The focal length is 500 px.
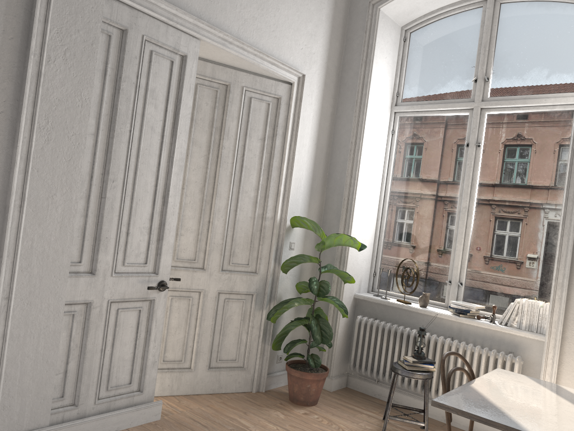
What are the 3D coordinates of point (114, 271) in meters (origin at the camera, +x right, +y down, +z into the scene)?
(-1.15, 0.34, 3.31)

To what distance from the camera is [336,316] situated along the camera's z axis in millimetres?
4840

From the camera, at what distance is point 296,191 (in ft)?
15.4

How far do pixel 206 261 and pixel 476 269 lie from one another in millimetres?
2439

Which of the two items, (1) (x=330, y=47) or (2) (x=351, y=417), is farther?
(1) (x=330, y=47)

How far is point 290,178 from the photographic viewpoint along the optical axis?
4543 millimetres

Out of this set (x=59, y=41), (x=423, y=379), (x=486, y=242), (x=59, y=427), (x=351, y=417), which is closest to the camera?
(x=59, y=41)

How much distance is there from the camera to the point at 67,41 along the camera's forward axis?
2.91 metres

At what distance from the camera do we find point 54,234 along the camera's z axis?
296 cm

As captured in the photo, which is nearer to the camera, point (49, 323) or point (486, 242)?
point (49, 323)

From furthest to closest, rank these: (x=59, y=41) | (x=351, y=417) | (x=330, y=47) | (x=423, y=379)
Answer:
(x=330, y=47) > (x=351, y=417) > (x=423, y=379) > (x=59, y=41)

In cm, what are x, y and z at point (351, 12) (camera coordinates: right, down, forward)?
(66, -210, 503)

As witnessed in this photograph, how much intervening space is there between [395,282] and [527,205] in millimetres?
1438

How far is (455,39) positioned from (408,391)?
11.1 feet

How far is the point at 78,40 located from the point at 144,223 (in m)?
1.24

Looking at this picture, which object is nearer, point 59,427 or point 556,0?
point 59,427

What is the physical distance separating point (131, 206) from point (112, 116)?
1.99 feet

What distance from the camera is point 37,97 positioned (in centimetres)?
280

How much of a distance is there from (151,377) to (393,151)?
10.4ft

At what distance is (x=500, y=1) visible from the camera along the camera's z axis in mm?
4591

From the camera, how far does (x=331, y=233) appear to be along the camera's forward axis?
496cm

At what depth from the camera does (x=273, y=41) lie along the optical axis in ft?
14.0

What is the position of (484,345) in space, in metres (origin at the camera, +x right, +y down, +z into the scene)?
(1.67, 1.07, 4.21)
